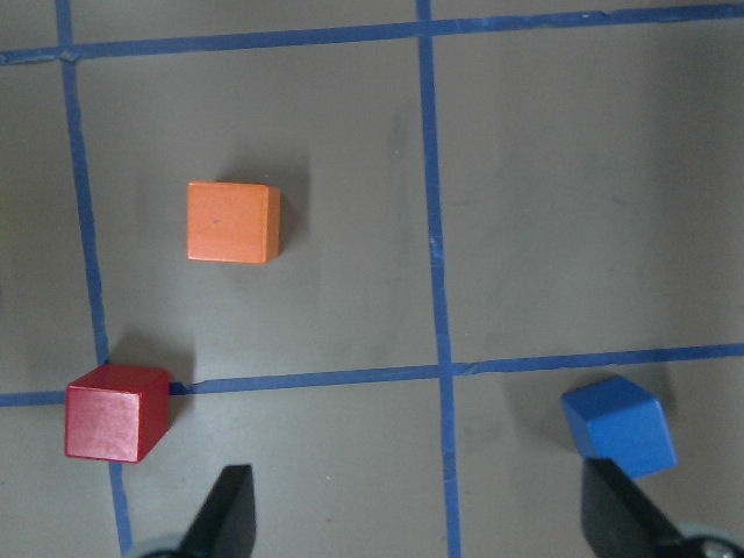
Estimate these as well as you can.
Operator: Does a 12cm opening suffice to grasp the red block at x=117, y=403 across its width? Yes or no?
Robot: Yes
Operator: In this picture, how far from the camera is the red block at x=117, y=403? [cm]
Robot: 34.3cm
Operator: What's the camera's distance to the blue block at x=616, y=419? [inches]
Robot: 13.7in
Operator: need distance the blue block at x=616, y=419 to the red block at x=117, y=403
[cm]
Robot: 32.0cm
